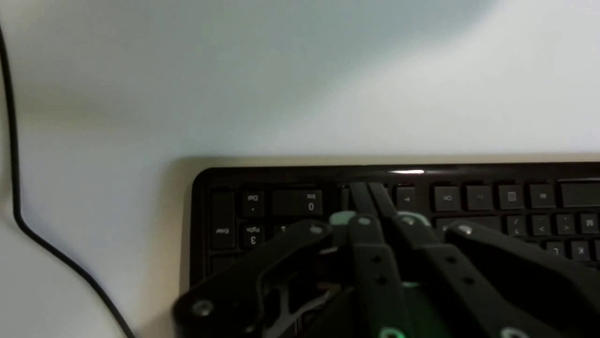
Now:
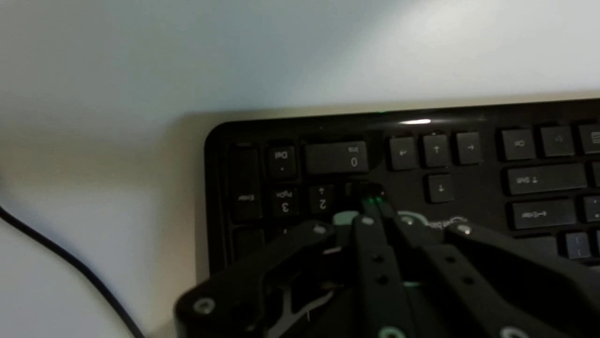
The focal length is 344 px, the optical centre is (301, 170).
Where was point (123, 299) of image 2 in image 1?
[120, 304]
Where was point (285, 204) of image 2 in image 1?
[253, 238]
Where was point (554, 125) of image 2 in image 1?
[479, 184]
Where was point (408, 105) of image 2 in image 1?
[362, 159]
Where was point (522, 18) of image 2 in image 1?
[462, 92]
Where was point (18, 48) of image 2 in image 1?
[48, 98]
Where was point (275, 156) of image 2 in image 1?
[248, 198]
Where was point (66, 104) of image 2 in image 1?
[83, 145]
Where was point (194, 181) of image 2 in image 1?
[182, 212]
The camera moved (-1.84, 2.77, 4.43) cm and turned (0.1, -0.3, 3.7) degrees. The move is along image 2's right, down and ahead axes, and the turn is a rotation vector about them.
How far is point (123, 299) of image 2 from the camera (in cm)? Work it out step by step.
In image 1: (120, 304)
Lens distortion: small
Corrected for the turn = (120, 304) rotated by (-0.1, 0.3, -3.7) degrees = (131, 316)
Shift in y = 316 - 299 = 17 px
Pixels from centre = 316 - 170 = 146 px
Depth = (focal length * move down - pixels from centre * move ahead) / shift = (344 * 2.77 - 146 * 4.43) / 17 = (952.88 - 646.78) / 17 = 306.1 / 17 = 18.0 cm
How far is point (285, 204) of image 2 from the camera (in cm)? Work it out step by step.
In image 1: (253, 238)
Lens distortion: small
Corrected for the turn = (253, 238) rotated by (-0.1, 0.3, -3.7) degrees = (259, 241)
Shift in y = 241 - 204 = 37 px
Pixels from centre = 241 - 170 = 71 px
Depth = (focal length * move down - pixels from centre * move ahead) / shift = (344 * 2.77 - 71 * 4.43) / 37 = (952.88 - 314.53) / 37 = 638.35 / 37 = 17.3 cm
